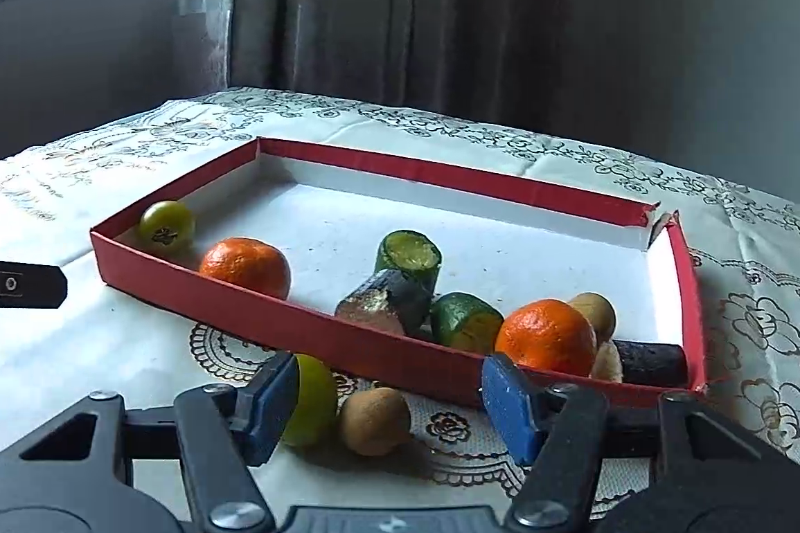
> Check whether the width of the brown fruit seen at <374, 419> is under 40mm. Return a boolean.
True
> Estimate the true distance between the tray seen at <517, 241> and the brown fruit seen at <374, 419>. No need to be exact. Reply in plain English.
The Euclidean distance from the tray seen at <517, 241> to the brown fruit seen at <374, 419> measures 195mm.
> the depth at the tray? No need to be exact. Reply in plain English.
Relative to the camera, the tray sits at a depth of 337mm.
